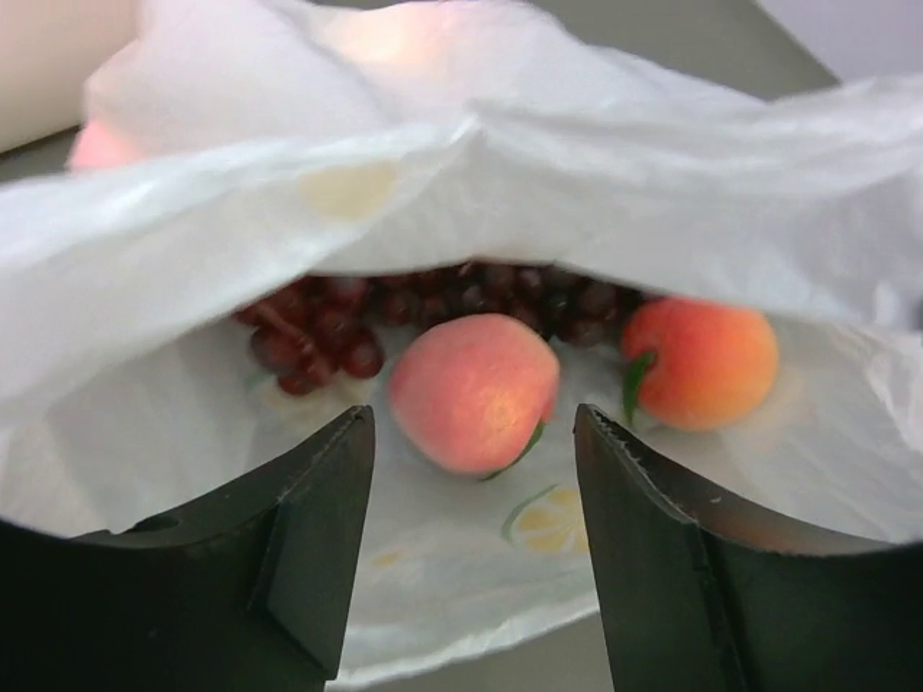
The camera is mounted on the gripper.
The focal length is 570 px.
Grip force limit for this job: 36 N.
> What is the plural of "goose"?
Geese
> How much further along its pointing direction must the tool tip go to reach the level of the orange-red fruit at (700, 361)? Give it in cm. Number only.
8.5
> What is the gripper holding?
The gripper isn't holding anything; its jaws are open.
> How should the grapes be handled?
Gently, to avoid crushing them.
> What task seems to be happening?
The gripper seems to be reaching for fruit in a plastic bag.
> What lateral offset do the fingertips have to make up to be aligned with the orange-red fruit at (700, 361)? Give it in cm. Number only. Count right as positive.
+11.0
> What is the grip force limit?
36 N
